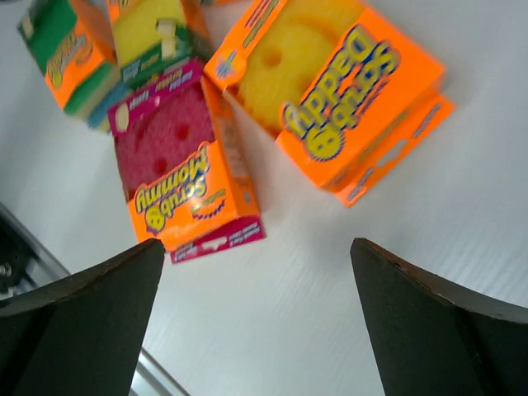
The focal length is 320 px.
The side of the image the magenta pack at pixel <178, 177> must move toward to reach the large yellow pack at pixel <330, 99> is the right.
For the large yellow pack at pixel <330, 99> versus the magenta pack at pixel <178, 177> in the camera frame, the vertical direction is up.
